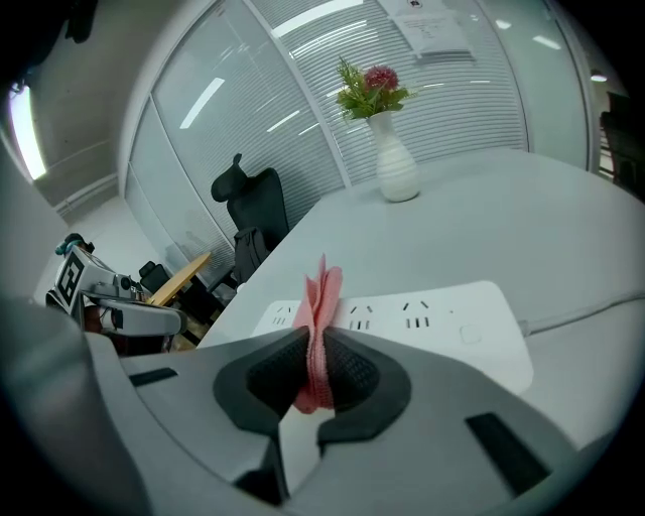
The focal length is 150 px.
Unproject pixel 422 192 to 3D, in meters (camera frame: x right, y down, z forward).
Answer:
(0.256, -0.148, 0.318)

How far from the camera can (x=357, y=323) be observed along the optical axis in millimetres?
111

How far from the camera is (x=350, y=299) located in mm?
134

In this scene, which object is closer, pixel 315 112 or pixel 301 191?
pixel 315 112

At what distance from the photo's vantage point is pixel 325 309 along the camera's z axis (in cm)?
10.5

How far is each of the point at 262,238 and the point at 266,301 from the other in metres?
0.58

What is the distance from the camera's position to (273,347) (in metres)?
0.07

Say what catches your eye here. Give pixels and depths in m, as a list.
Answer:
- strip (424,312): 0.092 m
- cloth (318,324): 0.103 m

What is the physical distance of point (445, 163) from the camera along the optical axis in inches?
17.37

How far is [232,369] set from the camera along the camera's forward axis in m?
0.04

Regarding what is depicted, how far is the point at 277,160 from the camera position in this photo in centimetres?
77.6

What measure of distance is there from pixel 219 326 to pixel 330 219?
1.237 feet

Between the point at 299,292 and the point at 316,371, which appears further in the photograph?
the point at 299,292

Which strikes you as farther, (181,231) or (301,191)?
(181,231)

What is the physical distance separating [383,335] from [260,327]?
12.6 centimetres

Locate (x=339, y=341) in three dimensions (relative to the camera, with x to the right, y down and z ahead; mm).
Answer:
(12, 54, 85)

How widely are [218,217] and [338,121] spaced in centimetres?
113.5

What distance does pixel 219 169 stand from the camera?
2.888 ft
